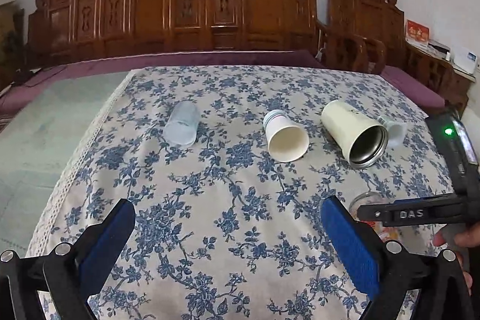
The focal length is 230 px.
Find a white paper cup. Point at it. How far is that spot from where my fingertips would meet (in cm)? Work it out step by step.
Where the fingertips would meet: pixel (228, 194), depth ≈ 13.1 cm
White paper cup: pixel (288, 139), depth ≈ 37.3 cm
Ahead = object depth - fingertip depth = 37.3 - 13.1 = 24.2 cm
Right of the fingertips ≈ 9.9 cm
Down from the fingertips ≈ -2.7 cm
Total distance = sqrt(ahead^2 + right^2 + down^2) = sqrt(24.2^2 + 9.9^2 + (-2.7)^2) = 26.3 cm
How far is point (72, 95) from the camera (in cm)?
61.2
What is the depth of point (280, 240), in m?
0.268
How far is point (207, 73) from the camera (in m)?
0.711
